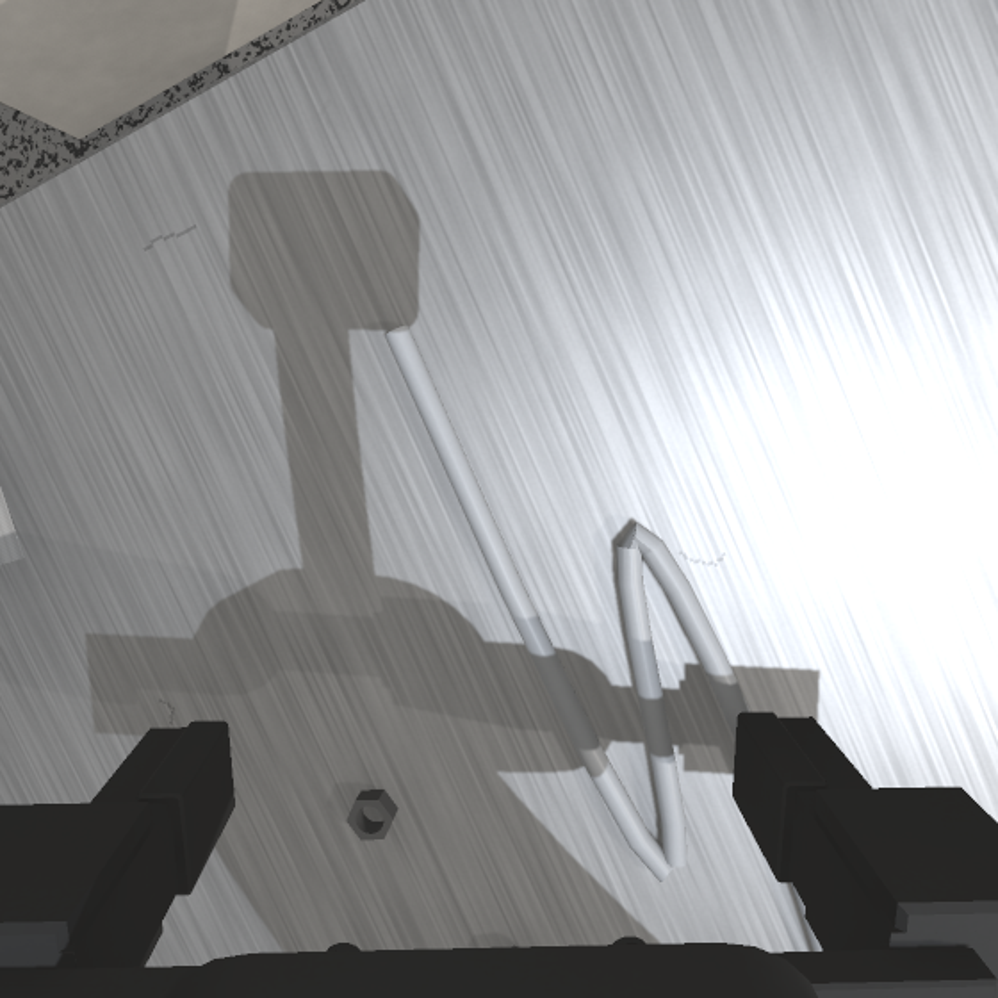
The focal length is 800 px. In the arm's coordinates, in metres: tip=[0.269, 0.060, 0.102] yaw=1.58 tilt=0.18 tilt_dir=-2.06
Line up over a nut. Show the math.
Nut: pixel (364, 822)
Going straight down, the gripper lands at: (500, 714)
Error right in the picture: about -0.032 m
Error up in the picture: about -0.027 m
Picture right, in the arm's axes = (cos(yaw), sin(yaw)) = (cos(1.58), sin(1.58)) = (-0.009, 1.000)
Picture up, in the arm's axes = (-sin(yaw), cos(yaw)) = (-1.000, -0.009)
Move = error right * picture right + error up * picture up = -0.032 * (-0.009, 1.000) + (-0.027) * (-1.000, -0.009) = (0.027, -0.032) m
New position = tip + move = (0.269, 0.060) + (0.027, -0.032) = (0.296, 0.028) m
Length of the move = sqrt(0.027^2 + (-0.032)^2) = 0.042 m
Already lined up (within 0.02 m)? 0.042 >= 0.02, so no
